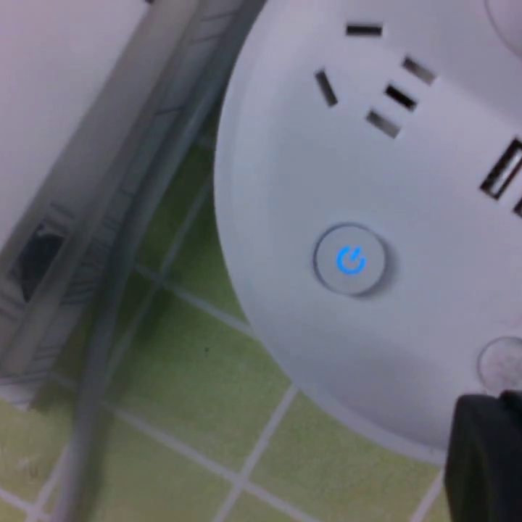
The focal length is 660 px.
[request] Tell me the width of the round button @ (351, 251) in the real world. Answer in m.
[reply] 0.015 meters
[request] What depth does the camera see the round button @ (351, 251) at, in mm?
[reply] Looks like 144 millimeters.
